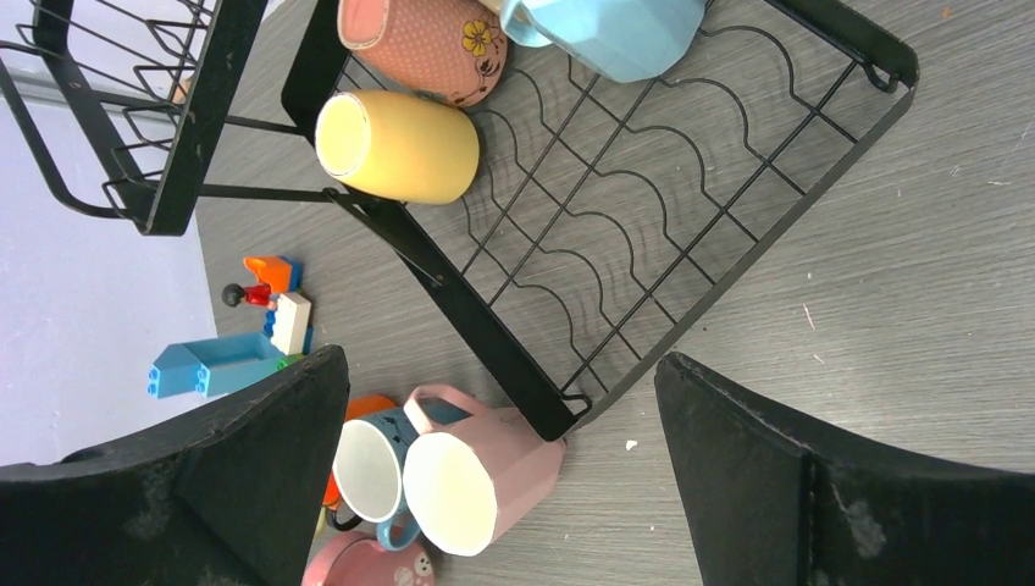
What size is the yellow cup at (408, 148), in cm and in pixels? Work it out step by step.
Physical span: about 11.9 cm
Opposite edges: (316, 130), (477, 162)
Span in the image = sqrt((477 - 316)^2 + (162 - 130)^2) = 164 px
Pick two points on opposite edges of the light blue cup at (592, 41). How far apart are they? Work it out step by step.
Physical span: about 11.4 cm
Opposite edges: (515, 41), (690, 41)
Span in the image = 690 - 515 = 175 px
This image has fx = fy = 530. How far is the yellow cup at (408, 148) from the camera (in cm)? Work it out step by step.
Distance from the camera = focal length * physical span / span in the image = 530 * 11.9 / 164 = 38.5 cm
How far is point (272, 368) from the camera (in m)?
0.580
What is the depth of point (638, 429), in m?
0.390
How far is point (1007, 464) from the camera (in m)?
0.274
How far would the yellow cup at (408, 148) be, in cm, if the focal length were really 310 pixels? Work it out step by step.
Distance from the camera = focal length * physical span / span in the image = 310 * 11.9 / 164 = 22.5 cm
